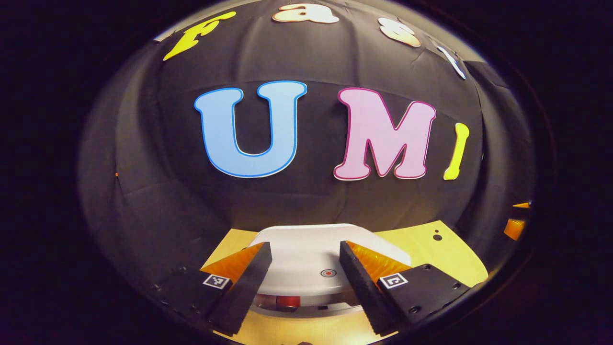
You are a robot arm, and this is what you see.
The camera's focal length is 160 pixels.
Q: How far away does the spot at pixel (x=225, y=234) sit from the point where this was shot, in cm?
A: approx. 61.9 centimeters
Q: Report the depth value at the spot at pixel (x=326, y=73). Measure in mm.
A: approx. 317 millimeters
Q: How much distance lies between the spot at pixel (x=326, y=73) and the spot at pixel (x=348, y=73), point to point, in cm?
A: approx. 6.2 centimeters
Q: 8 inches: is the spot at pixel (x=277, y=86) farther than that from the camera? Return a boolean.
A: true
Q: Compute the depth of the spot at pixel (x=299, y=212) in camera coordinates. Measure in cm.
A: approx. 54.0 centimeters
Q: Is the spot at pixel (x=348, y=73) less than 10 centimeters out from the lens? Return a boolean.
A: false
